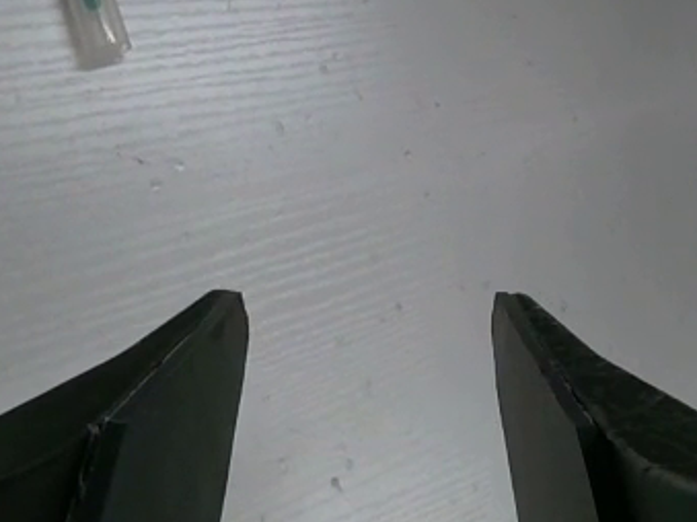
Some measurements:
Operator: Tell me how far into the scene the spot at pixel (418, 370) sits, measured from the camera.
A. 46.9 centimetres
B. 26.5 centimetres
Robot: B. 26.5 centimetres
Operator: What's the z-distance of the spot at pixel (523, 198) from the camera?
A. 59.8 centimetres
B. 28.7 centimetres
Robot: B. 28.7 centimetres
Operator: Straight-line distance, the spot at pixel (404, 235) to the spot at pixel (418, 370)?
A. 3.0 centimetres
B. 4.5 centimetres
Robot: B. 4.5 centimetres
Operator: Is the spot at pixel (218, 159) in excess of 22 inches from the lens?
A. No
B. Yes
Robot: A. No
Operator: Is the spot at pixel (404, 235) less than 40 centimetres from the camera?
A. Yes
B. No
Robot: A. Yes
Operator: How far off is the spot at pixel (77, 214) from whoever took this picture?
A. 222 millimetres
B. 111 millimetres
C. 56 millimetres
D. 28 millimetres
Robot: A. 222 millimetres
